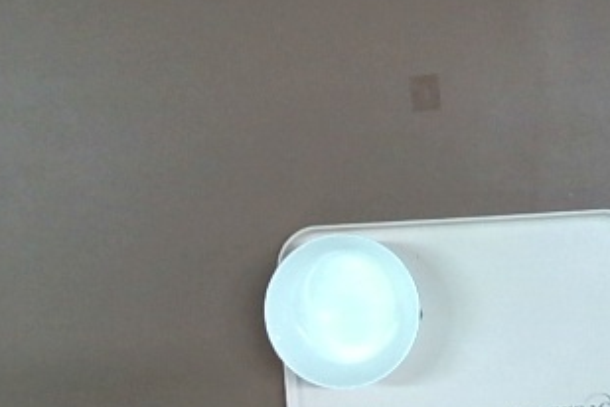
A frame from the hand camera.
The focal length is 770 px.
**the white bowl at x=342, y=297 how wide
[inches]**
Close to 4.7 in.

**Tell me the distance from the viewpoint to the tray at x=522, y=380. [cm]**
64.5 cm.

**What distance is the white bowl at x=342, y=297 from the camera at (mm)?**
That's 621 mm.

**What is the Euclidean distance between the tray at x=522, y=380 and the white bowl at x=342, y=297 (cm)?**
That's roughly 16.7 cm.

